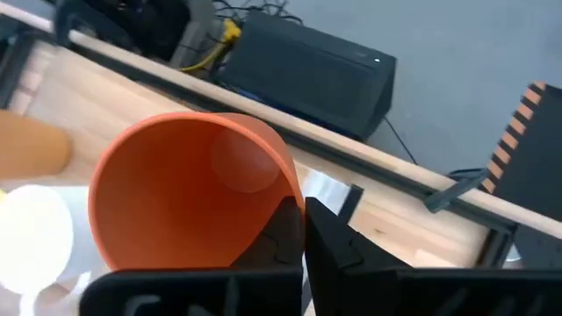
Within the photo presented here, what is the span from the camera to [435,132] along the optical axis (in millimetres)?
1192

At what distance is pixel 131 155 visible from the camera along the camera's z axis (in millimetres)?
110

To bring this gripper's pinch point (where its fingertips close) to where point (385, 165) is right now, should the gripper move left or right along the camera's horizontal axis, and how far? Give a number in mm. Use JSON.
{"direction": "right", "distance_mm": 143}

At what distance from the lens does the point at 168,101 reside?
326 mm

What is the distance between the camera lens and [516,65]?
1151 millimetres

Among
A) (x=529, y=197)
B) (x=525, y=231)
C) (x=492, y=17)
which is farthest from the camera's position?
(x=492, y=17)

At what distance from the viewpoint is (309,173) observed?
0.943 ft

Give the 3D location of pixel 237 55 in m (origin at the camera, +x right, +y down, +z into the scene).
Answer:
(-0.122, -0.322, 0.875)

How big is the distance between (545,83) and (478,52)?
0.909 ft

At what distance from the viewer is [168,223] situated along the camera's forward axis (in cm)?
13.4

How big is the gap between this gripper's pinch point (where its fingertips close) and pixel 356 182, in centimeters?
31.9

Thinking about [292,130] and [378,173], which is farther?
[292,130]

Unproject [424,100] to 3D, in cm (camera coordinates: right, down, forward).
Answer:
(63.4, -25.6, 121.2)

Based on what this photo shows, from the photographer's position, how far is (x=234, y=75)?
2.857ft

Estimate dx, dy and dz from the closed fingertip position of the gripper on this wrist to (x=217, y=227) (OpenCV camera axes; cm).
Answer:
(-4.3, 1.8, 4.4)

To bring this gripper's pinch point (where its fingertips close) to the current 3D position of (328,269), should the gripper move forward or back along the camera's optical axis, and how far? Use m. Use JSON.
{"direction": "back", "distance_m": 0.039}

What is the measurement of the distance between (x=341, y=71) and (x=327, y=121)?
15.0cm

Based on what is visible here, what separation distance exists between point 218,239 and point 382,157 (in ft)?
1.051

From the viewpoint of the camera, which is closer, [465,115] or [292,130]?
[292,130]

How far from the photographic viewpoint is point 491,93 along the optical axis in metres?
1.163

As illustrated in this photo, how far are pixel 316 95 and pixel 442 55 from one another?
0.767 m

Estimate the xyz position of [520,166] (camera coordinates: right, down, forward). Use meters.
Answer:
(0.957, 0.025, 1.102)

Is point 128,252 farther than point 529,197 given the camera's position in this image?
No

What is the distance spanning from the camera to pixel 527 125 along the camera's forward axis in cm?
111.3

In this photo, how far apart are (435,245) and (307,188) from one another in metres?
0.231

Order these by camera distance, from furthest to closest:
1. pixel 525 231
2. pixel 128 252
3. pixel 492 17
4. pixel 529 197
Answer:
pixel 492 17 > pixel 529 197 > pixel 525 231 > pixel 128 252

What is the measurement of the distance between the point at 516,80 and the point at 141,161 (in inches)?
58.94
